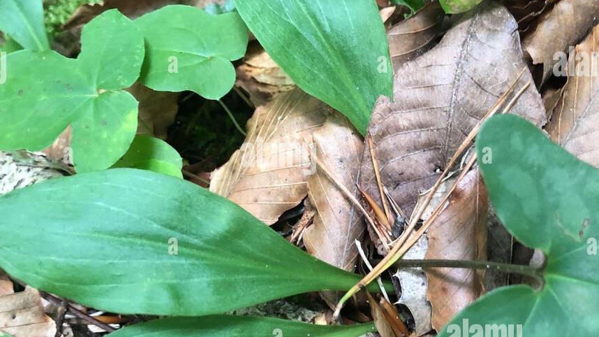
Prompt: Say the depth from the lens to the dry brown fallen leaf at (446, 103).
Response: Approximately 23.8 centimeters.

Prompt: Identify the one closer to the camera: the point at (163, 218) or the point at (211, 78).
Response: The point at (163, 218), by the look of it.

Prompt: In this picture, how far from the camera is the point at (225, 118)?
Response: Estimated at 29.7 centimeters.

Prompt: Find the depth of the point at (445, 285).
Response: The point at (445, 285) sits about 21.7 centimeters away.

